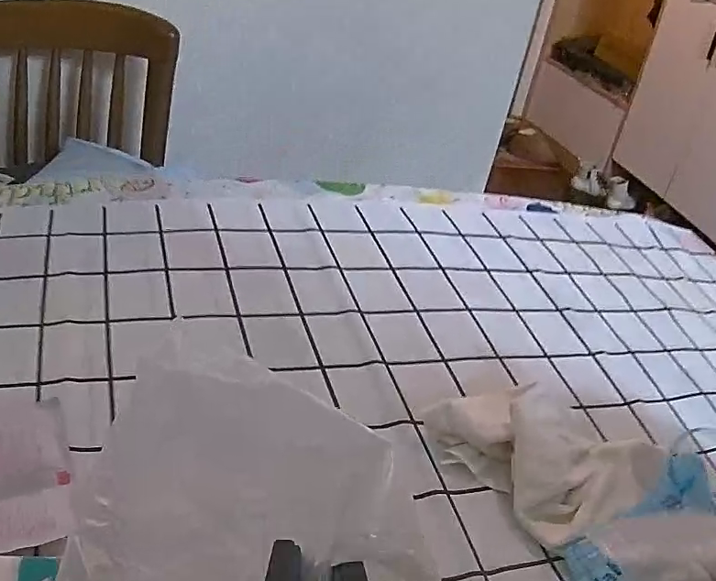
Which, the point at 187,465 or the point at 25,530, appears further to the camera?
the point at 25,530

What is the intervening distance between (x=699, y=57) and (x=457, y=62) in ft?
4.752

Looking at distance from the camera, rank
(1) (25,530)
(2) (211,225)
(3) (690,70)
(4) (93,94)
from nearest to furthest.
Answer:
(1) (25,530) < (2) (211,225) < (4) (93,94) < (3) (690,70)

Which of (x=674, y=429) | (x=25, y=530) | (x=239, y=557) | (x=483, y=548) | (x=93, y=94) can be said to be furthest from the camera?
(x=93, y=94)

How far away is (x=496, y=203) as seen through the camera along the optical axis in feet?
1.998

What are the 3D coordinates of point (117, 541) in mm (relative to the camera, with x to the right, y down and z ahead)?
(-57, 59, 148)

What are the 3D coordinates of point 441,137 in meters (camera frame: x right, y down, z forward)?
(0.174, -0.321, 1.408)

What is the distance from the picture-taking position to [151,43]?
91.3 cm

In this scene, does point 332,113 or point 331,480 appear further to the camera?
point 332,113

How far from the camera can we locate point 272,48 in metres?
1.162

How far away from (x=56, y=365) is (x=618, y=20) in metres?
3.136

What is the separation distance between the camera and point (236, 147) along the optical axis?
1.248m

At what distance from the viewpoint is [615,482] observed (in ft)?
1.072

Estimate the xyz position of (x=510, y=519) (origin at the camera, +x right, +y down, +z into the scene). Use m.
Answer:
(0.076, 0.109, 0.317)

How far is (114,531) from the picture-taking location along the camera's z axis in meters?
0.150

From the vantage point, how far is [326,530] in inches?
5.75

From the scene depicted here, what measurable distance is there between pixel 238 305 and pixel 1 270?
0.505 ft

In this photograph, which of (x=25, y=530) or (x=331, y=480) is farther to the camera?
(x=25, y=530)

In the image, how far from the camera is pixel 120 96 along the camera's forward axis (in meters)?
0.977

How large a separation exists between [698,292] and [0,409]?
0.557 m

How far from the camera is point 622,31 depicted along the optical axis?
2.826 m

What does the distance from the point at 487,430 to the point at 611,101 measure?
268.8cm

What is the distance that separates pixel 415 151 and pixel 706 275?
869 mm
